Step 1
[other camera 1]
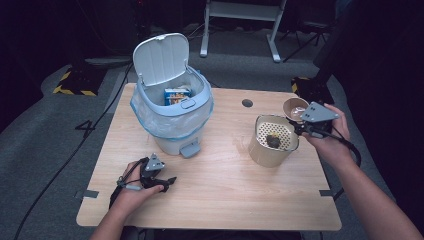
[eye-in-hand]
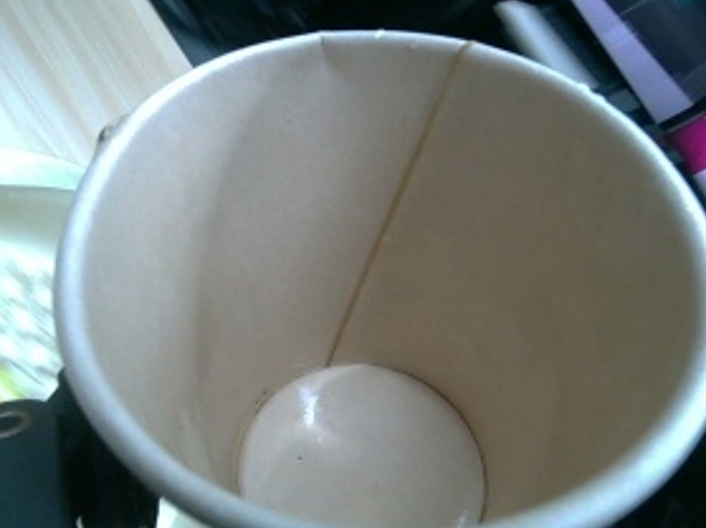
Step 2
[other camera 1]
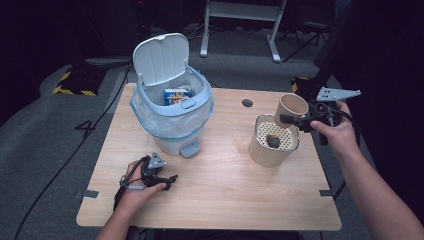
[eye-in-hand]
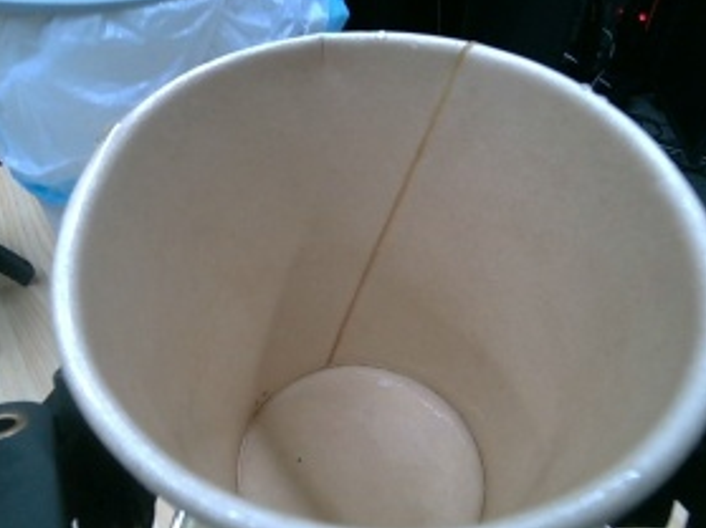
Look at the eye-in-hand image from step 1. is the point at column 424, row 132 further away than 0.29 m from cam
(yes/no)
no
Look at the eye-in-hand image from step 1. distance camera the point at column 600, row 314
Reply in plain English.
Approximately 0.092 m.
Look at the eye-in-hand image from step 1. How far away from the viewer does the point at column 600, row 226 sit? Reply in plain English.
The depth is 0.092 m.
